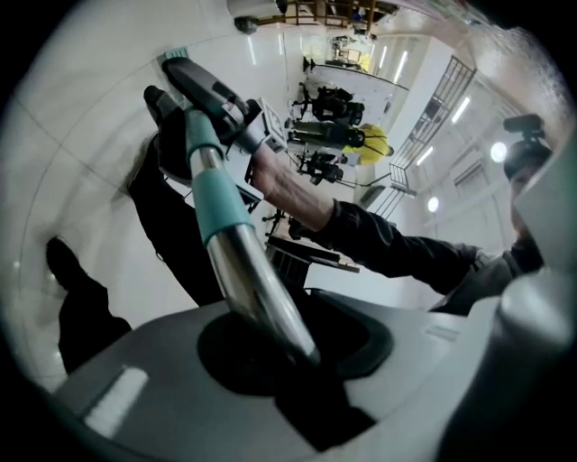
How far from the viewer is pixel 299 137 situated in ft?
5.773

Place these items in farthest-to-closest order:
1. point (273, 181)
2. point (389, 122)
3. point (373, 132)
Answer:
point (389, 122) > point (373, 132) > point (273, 181)

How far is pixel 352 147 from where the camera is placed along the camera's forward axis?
147.0 cm

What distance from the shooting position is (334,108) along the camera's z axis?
63.96 inches

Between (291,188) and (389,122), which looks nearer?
(291,188)

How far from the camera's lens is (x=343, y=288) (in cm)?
302.1

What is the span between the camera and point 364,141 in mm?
1371

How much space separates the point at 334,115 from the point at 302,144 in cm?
72.3

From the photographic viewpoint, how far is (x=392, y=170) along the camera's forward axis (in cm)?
399.4

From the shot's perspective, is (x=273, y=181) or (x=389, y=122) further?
(x=389, y=122)

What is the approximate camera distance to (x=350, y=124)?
173.9 cm

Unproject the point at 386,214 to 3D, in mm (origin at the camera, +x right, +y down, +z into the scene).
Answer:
(2998, -491, 3674)

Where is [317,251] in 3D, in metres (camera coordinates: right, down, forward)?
(0.483, 0.358, 2.255)

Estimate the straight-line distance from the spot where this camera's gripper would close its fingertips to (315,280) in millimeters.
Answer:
3221

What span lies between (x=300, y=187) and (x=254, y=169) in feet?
0.268

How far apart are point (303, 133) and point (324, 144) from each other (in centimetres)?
34.7

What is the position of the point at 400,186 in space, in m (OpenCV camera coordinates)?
(3.870, -1.525, 3.829)

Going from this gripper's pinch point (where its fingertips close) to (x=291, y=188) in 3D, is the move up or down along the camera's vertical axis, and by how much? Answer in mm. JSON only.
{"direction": "up", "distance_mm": 124}

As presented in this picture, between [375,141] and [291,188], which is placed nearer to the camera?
[291,188]

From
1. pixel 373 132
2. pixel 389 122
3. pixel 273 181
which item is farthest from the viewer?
pixel 389 122

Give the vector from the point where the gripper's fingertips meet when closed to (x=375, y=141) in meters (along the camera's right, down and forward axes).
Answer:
(1.072, -1.170, 1.248)

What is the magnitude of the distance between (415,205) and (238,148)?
5.834m

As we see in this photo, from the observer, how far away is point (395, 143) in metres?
3.287

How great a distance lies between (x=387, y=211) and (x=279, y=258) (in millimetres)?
3591

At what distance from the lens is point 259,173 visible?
196 millimetres

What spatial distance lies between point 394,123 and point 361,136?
10.333ft
